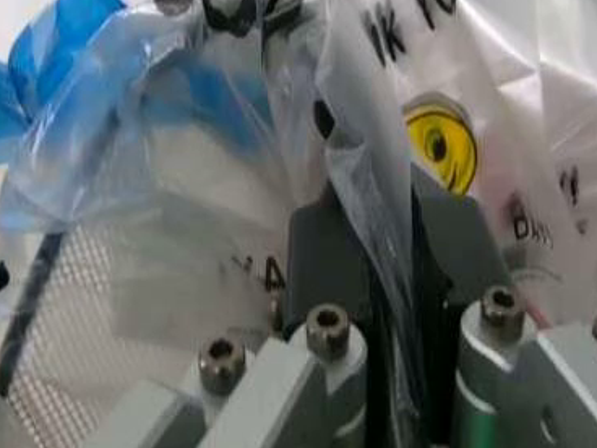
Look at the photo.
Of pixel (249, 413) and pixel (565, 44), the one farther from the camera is pixel (565, 44).
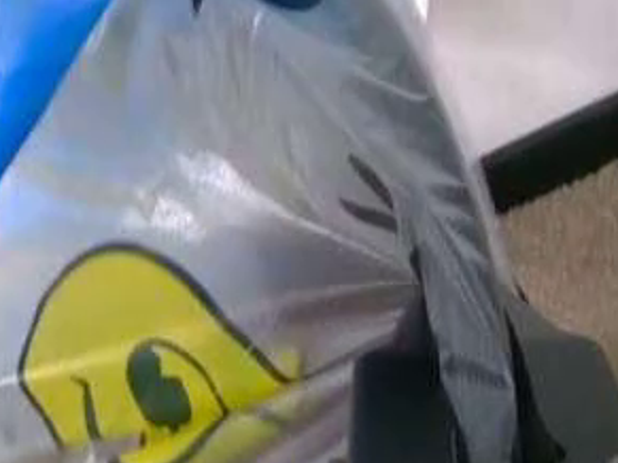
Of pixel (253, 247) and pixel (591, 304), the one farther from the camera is pixel (591, 304).
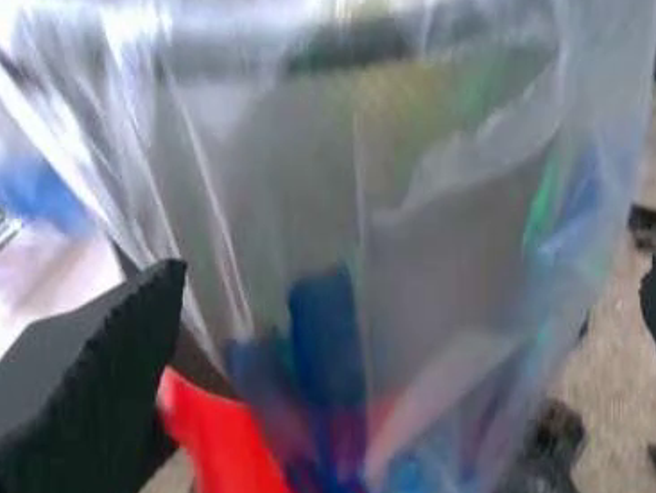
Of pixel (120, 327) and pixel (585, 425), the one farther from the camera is pixel (585, 425).
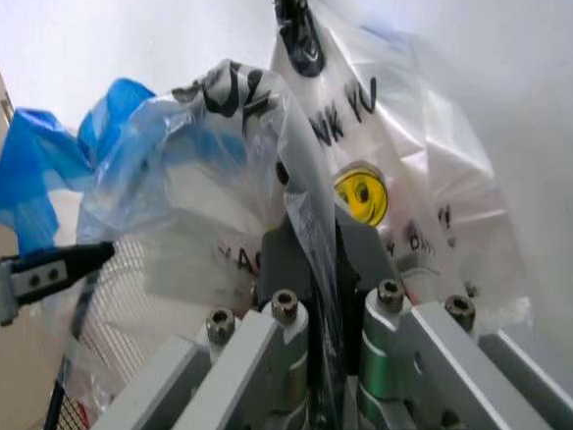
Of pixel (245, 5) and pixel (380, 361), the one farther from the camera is pixel (245, 5).
